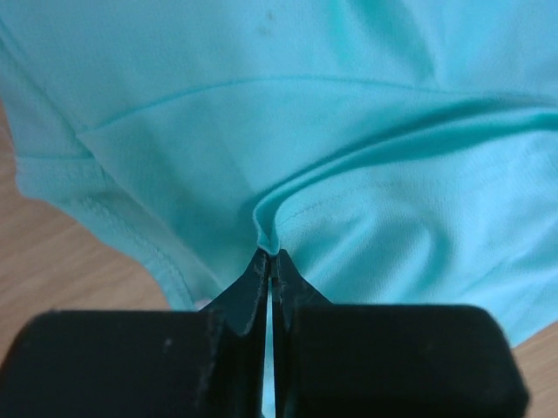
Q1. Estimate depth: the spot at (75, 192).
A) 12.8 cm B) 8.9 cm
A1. A)

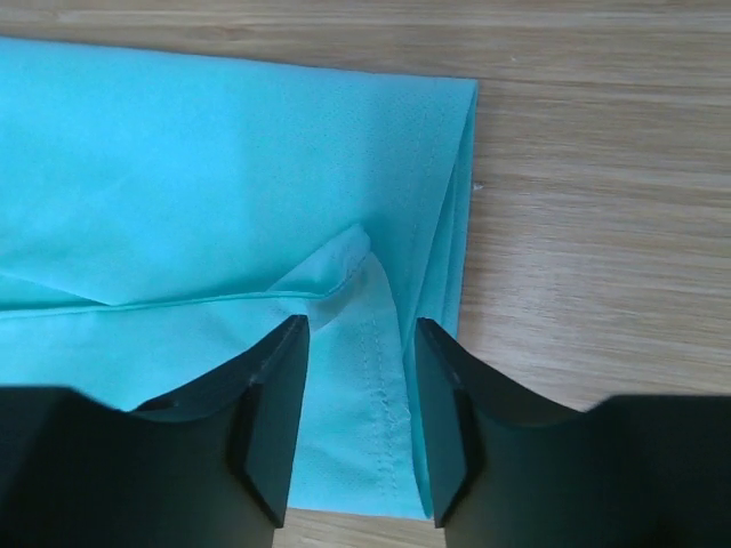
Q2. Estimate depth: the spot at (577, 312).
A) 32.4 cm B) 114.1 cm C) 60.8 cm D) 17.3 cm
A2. D)

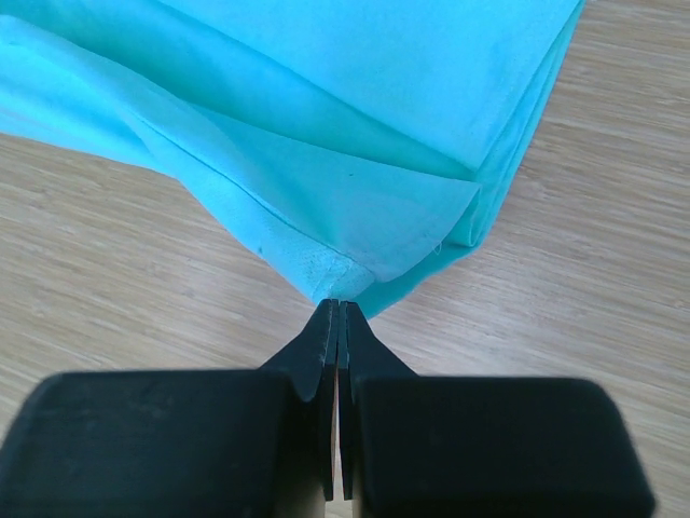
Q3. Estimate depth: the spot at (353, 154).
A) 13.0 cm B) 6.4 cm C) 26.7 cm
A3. C)

